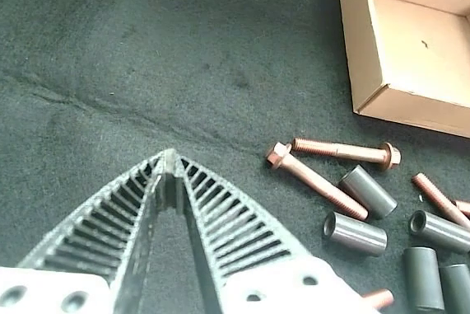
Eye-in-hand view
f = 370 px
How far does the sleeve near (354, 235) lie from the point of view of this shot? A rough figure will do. The camera is 9 inches from the sleeve near (354, 235).
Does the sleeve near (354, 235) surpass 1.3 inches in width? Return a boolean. false
